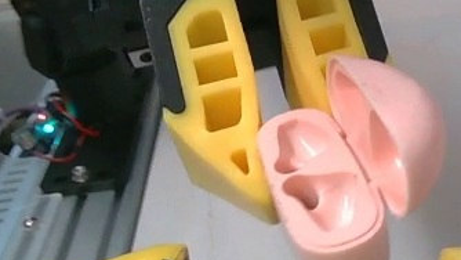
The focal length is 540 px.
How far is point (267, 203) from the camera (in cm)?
13.1
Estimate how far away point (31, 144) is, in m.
0.456
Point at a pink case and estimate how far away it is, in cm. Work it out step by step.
Position in the image: (334, 177)
Endpoints: (296, 249), (395, 69)
Apparent span = sqrt((395 - 296)^2 + (249 - 69)^2) = 205 px
Physical span ≈ 4.4 cm
Distance from the camera = focal length * physical span / apparent span = 540 * 4.4 / 205 = 11.6 cm
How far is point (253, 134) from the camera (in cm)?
13.7
